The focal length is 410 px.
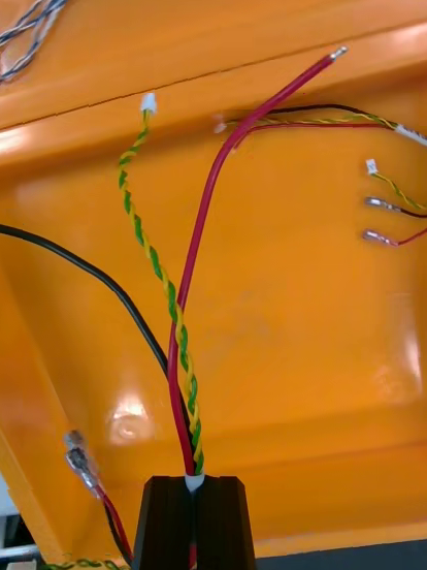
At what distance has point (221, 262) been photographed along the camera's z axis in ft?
0.900

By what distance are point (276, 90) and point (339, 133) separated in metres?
0.082

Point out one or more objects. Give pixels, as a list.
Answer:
- black cable (86,265)

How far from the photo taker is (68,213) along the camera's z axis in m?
0.261

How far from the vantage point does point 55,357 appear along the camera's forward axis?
11.82 inches

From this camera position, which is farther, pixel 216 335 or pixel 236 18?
pixel 216 335

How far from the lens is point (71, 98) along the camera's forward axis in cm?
17.9

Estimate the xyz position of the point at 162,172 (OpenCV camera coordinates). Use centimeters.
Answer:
(-3.2, -6.9, 25.3)

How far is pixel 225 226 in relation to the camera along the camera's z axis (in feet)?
0.872

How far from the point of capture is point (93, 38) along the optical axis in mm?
226

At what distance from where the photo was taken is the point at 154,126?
18.5cm

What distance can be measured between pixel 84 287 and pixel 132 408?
0.346ft

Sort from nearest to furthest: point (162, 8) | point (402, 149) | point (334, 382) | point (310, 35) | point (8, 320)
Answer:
point (310, 35) → point (162, 8) → point (402, 149) → point (8, 320) → point (334, 382)

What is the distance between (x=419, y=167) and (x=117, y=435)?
29.1cm

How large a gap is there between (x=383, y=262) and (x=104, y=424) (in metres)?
0.242

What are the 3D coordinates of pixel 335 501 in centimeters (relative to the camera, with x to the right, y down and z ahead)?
(9.2, 16.2, 30.5)

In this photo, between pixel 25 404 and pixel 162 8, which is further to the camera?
pixel 25 404

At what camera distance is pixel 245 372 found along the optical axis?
305 millimetres
